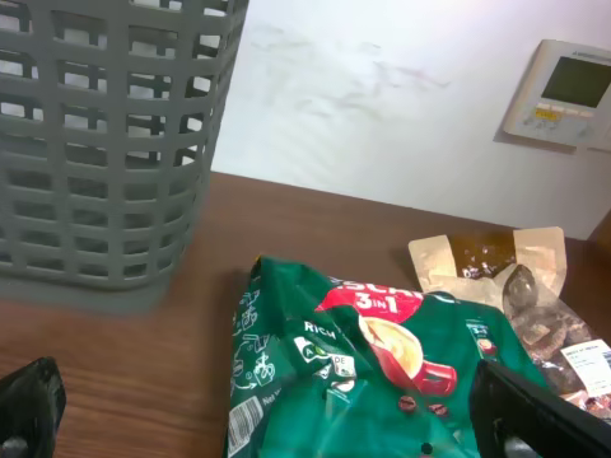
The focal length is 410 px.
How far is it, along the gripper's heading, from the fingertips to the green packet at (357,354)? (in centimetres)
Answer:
13.0 centimetres ahead.
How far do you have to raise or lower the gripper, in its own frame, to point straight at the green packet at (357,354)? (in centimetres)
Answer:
Move the gripper 10.7 centimetres down.
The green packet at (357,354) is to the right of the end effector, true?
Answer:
yes
